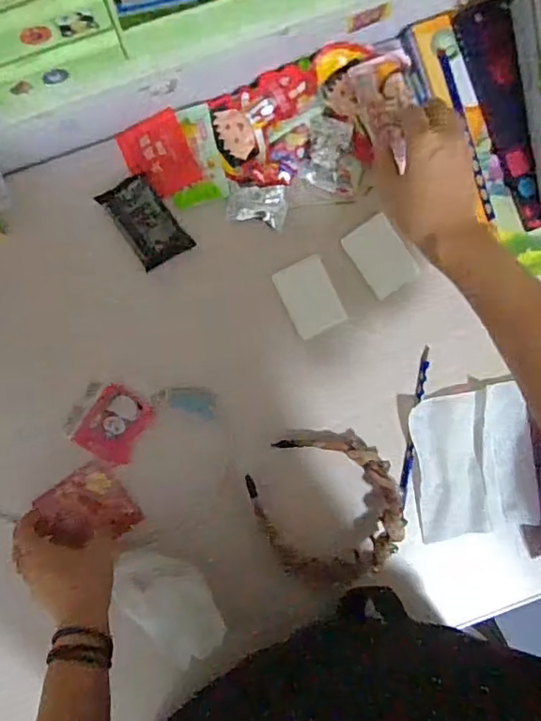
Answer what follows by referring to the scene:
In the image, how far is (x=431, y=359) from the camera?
597 millimetres

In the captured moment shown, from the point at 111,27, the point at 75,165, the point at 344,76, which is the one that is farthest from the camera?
the point at 75,165

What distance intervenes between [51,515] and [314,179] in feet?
1.384

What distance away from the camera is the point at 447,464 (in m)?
0.600

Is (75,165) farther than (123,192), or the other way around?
(75,165)

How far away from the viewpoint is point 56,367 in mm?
809

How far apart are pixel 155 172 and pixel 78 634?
0.422 metres

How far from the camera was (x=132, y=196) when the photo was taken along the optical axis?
0.560 m

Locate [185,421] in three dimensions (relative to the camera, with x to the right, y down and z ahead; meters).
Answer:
(-0.087, 0.064, 0.591)

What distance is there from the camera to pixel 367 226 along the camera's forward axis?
584 millimetres

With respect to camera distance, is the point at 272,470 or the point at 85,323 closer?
the point at 272,470

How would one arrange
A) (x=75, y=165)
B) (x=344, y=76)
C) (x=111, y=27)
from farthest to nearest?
(x=75, y=165), (x=344, y=76), (x=111, y=27)

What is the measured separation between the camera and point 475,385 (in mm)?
600

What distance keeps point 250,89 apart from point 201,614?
522mm

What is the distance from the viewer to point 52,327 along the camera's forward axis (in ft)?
2.656

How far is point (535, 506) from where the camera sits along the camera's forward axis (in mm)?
603

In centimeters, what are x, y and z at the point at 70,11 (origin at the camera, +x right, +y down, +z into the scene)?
(-11.9, -20.7, 37.0)

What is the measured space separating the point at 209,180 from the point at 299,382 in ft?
0.701

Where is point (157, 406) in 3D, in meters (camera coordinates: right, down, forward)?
(-0.115, 0.048, 0.589)

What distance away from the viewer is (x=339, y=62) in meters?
0.551

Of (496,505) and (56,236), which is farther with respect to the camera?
(56,236)

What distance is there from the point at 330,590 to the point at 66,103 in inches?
19.74

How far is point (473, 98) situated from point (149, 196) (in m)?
0.320
